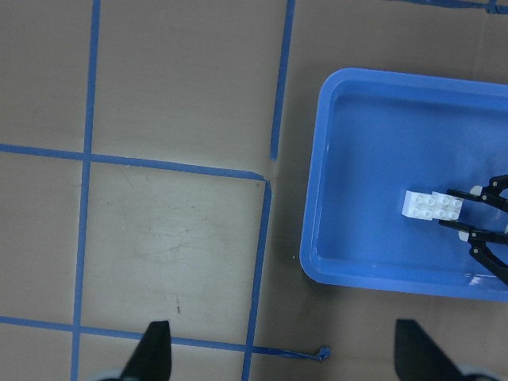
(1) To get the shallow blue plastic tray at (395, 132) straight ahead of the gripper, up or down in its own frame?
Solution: up
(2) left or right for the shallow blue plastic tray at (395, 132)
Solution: right
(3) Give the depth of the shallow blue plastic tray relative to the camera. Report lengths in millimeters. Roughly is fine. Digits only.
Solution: 472
